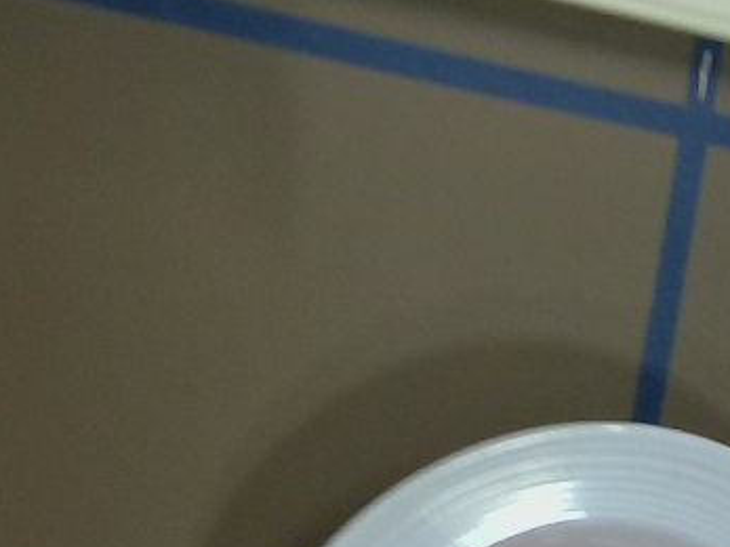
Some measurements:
(1) is the camera less than 70 cm away from point 529,297
Solution: yes
(2) Find the depth of point 703,47. Report lengths in centimeters.
Solution: 30.2 cm or so.
(3) Measure the straight-line distance from point 615,537 to point 177,495. Report lengths in centimeters.
Solution: Straight line: 12.8 cm.
(4) Looking at this photo, what's the depth of point 177,495? Report lengths in centimeters.
Solution: Depth: 29.0 cm.
(5) Estimate how far point 693,116 lies from point 703,47 in the physical scene. Report lengths in centimeters.
Solution: About 2.2 cm.
(6) What's the depth of point 615,537 in this frame? Report lengths in centimeters.
Solution: Approximately 27.9 cm.
